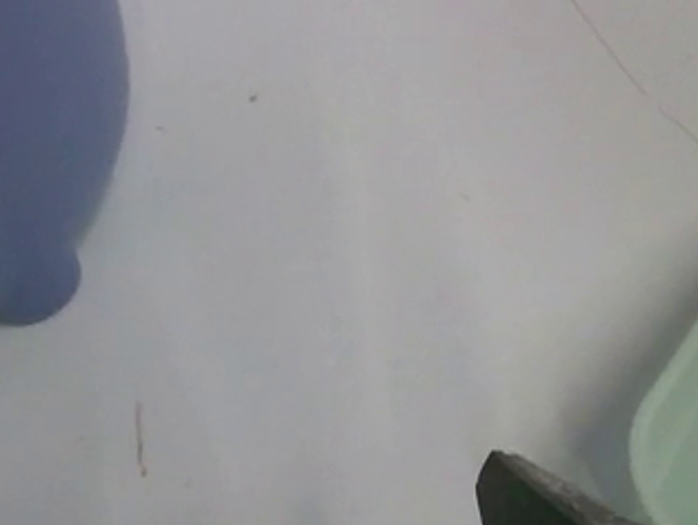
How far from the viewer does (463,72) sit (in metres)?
0.35

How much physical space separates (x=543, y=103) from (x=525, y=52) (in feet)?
0.10

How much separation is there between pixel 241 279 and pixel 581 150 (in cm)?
12.6

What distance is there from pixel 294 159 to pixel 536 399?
0.435ft

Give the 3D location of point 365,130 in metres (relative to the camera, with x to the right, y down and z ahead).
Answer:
(0.005, -0.049, 0.338)

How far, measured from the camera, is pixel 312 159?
33.0 cm

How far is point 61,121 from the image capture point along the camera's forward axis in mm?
270

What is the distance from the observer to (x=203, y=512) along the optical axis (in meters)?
0.24

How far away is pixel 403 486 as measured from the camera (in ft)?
0.78

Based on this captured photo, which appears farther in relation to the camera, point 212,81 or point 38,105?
point 212,81

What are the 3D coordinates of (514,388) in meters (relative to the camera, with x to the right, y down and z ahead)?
(0.047, 0.037, 0.256)

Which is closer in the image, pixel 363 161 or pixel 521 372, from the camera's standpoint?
pixel 521 372

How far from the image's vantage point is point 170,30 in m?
0.40

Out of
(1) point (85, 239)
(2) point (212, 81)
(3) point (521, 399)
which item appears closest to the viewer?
(3) point (521, 399)

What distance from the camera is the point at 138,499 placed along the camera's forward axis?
0.789 ft

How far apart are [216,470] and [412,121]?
0.519 feet

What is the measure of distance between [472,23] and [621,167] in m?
0.10

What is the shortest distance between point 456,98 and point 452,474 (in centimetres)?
16.0

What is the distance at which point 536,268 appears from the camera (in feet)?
0.94

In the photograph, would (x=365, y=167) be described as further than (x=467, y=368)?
Yes

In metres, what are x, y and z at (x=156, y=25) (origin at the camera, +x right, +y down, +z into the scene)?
(-0.089, -0.108, 0.403)

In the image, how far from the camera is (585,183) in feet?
1.01

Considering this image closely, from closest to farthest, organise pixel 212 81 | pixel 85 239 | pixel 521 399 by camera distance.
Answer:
pixel 521 399 → pixel 85 239 → pixel 212 81
